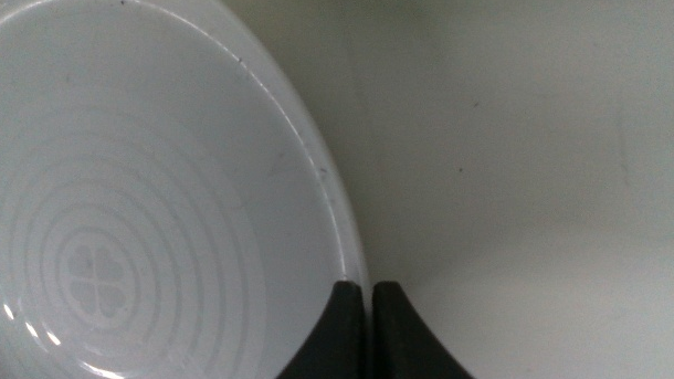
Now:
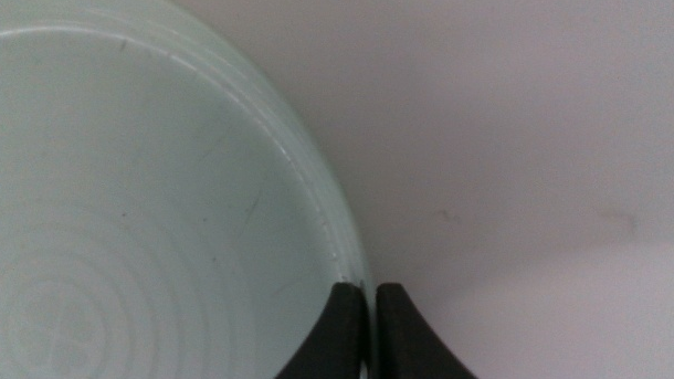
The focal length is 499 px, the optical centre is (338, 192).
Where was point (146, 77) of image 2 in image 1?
out of view
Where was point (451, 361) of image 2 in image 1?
on the gripper
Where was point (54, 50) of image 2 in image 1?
out of view
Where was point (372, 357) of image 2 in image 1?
on the gripper
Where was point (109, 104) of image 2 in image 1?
out of view
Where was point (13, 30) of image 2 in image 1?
out of view
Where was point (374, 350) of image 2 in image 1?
on the gripper
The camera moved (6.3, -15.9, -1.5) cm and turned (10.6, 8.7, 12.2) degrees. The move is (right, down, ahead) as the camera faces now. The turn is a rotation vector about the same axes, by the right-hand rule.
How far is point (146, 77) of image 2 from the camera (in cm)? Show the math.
In image 1: out of view, so can't triangulate
Depth by eye ≈ 12.8 cm
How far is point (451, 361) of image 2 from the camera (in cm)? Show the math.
In image 1: it moves with the camera, so can't triangulate
Depth by eye ≈ 8.3 cm
